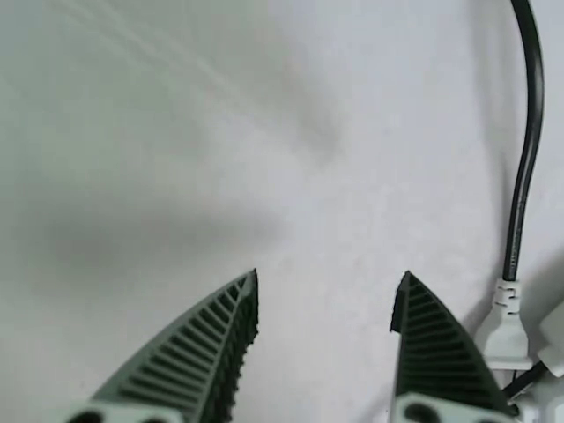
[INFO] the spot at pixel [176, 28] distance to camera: 0.138 meters
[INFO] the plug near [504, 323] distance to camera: 0.164 meters
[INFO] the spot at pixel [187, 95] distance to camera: 0.144 meters
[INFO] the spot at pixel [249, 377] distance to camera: 0.183 meters
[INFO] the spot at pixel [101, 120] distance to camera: 0.147 meters
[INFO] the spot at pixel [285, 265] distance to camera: 0.165 meters
